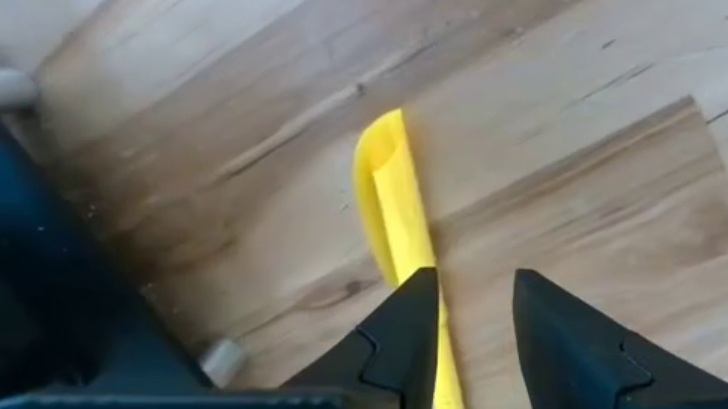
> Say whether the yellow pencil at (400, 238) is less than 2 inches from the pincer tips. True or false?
true
